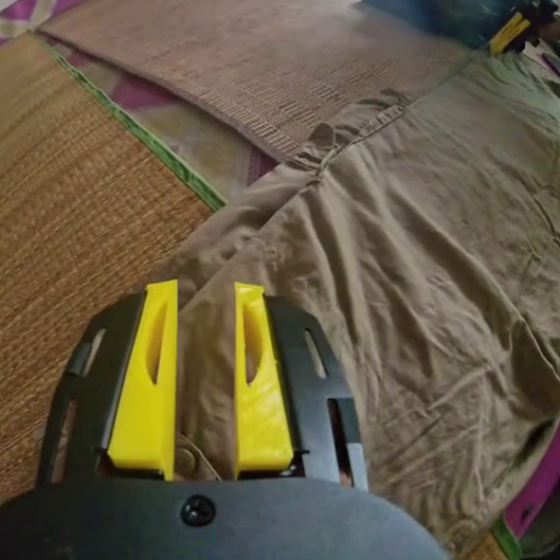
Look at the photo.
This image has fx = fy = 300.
The light brown pants located at 436,231 appears at a camera distance of 29.0 cm.
The distance between the lens and the spot at pixel 249,215 is 26.6 cm.
Looking at the spot at pixel 362,328 and the spot at pixel 284,193, what sits nearer the lens is the spot at pixel 362,328.
The real-world distance between the spot at pixel 362,328 and the light brown pants located at 436,231 is approximately 13.9 cm.
